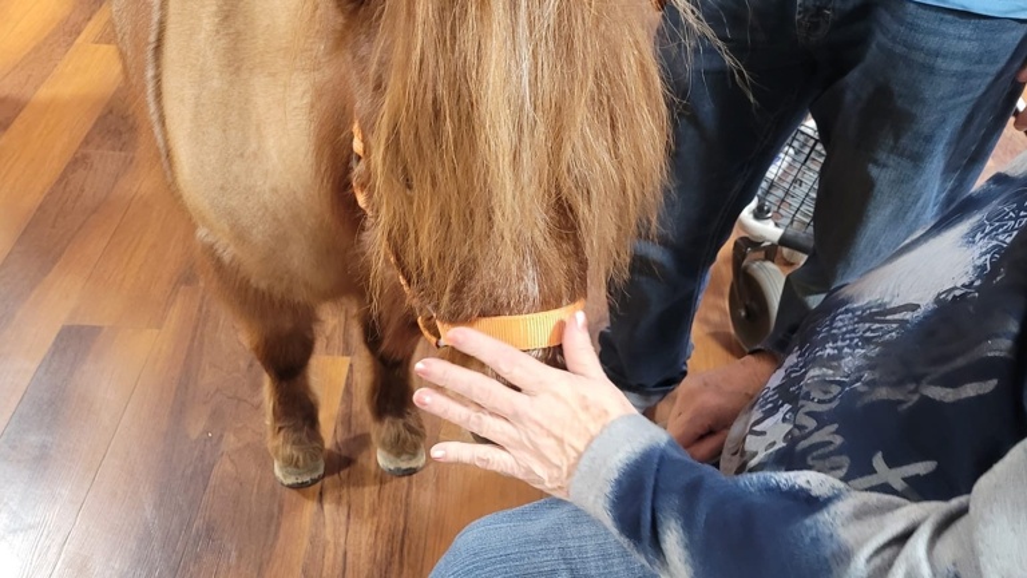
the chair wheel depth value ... 1.61 m
